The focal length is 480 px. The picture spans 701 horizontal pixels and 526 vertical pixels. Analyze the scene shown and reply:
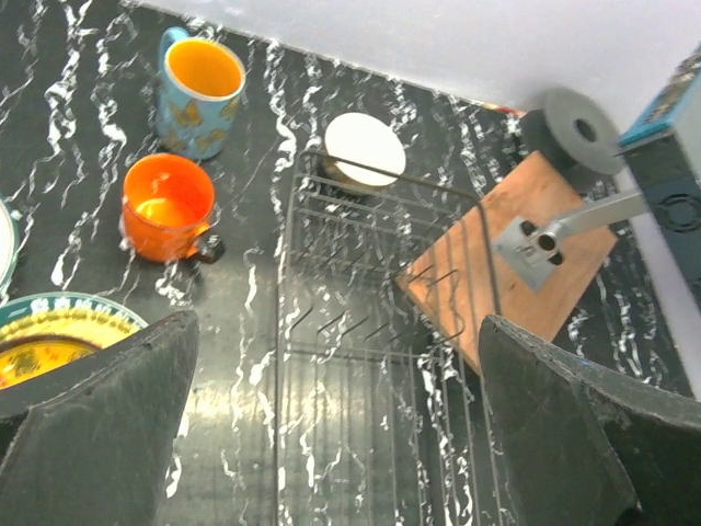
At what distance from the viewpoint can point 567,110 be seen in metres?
0.885

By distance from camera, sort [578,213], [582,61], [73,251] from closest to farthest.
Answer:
1. [73,251]
2. [578,213]
3. [582,61]

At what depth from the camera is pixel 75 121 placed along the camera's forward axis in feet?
1.787

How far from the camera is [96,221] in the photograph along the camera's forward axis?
50.6cm

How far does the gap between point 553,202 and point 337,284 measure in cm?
46.1

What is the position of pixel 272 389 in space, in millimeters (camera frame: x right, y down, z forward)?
(-85, 137, 510)

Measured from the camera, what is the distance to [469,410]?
1.975 ft

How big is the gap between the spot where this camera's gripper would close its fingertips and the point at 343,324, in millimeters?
434

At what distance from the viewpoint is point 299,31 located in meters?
0.728

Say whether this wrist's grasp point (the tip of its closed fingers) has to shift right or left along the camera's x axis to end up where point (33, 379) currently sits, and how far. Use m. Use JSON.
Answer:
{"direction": "left", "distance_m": 0.057}

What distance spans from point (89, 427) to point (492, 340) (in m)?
0.102

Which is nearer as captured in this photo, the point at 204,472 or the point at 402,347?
the point at 204,472

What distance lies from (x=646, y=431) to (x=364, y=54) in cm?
80.1

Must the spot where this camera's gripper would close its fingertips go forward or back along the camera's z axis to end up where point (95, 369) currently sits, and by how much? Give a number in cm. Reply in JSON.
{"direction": "back", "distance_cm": 5.6}

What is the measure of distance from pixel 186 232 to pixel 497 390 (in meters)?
0.394

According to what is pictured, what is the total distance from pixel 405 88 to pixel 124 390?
809mm

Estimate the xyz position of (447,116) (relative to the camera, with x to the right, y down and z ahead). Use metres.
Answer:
(0.171, -0.257, 0.837)

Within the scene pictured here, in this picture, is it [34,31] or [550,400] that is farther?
[34,31]

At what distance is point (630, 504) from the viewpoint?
0.233 ft

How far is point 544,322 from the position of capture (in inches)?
27.58

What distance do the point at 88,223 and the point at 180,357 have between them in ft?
1.458

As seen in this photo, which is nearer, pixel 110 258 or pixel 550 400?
pixel 550 400

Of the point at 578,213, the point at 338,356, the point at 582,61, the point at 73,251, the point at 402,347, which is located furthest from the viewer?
the point at 582,61

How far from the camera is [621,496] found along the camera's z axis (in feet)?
0.240

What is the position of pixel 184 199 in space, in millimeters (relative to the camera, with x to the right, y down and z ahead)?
(-184, -70, 522)

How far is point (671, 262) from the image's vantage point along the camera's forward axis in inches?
34.41

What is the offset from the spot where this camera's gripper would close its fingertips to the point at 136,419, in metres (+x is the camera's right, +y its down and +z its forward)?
(-0.043, 0.016, -0.045)
